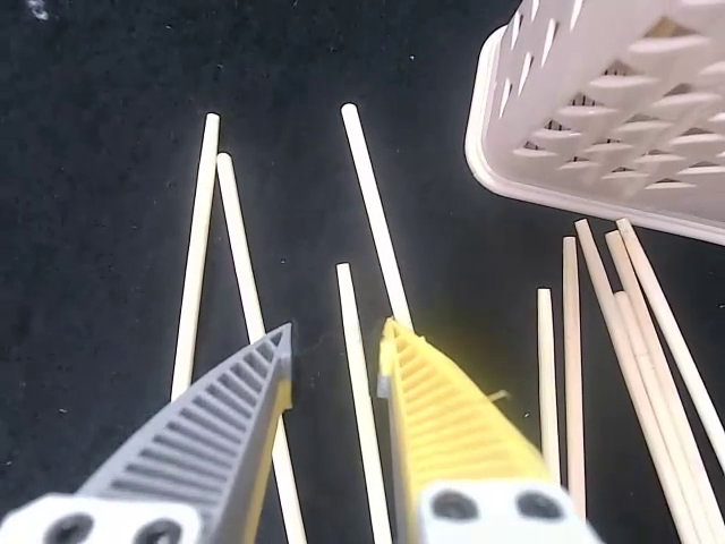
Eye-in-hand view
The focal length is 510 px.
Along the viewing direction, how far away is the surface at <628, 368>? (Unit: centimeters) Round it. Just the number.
18
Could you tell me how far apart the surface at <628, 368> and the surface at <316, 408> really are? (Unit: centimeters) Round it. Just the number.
11
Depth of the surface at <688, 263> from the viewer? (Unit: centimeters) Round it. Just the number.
19
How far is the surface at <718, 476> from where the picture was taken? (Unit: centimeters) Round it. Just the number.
18
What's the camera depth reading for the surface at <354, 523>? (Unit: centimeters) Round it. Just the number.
17
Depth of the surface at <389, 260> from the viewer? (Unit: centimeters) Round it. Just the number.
19
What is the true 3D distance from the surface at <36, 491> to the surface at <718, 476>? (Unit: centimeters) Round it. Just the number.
23
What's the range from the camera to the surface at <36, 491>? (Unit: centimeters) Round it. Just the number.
17
